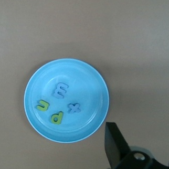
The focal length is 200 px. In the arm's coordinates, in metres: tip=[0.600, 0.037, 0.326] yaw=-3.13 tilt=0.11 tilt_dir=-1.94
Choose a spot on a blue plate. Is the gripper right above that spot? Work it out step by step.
Blue plate: pixel (90, 86)
Spot straight below the gripper: (48, 85)
Offset right in the picture ~ 0.102 m
Offset up in the picture ~ -0.005 m
Picture right, in the arm's axes = (cos(yaw), sin(yaw)) = (cos(-3.13), sin(-3.13)) = (-1.000, -0.012)
Picture up, in the arm's axes = (-sin(yaw), cos(yaw)) = (0.012, -1.000)
Move = offset right * picture right + offset up * picture up = 0.102 * (-1.000, -0.012) + (-0.005) * (0.012, -1.000) = (-0.102, 0.004) m
Goal = tip + move = (0.600, 0.037) + (-0.102, 0.004) = (0.498, 0.041) m
Distance to move = sqrt((-0.102)**2 + 0.004**2) = 0.102 m
Lined up (within 0.02 m)? 0.102 >= 0.02, so no
